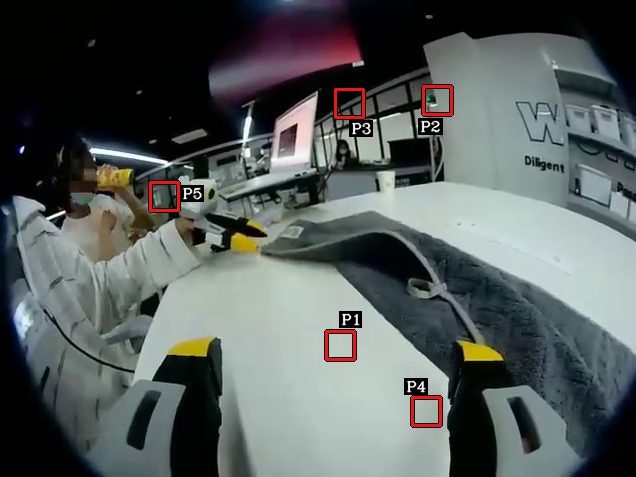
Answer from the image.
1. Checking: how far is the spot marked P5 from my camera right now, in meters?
about 4.34m
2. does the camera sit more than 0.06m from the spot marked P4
yes
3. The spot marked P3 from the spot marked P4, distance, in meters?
about 5.83m
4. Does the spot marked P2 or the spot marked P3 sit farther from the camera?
the spot marked P3
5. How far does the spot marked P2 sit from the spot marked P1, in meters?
about 3.05m
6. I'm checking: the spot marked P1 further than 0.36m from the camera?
no
